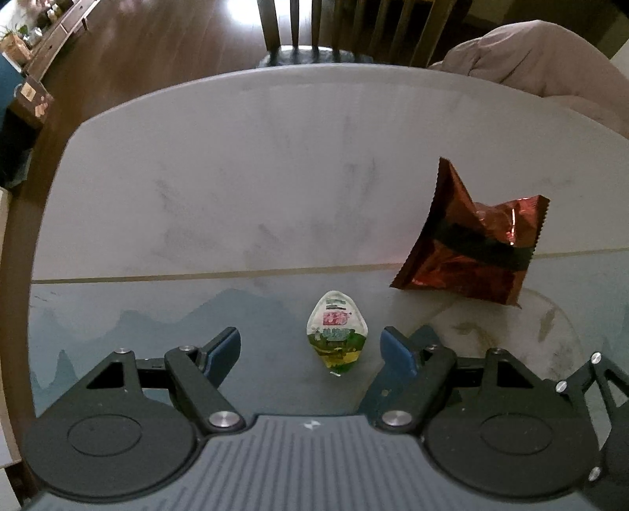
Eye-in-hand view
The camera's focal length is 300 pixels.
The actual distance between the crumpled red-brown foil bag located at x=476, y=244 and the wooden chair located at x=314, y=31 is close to 72.2 cm.
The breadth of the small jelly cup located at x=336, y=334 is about 3.5 cm.
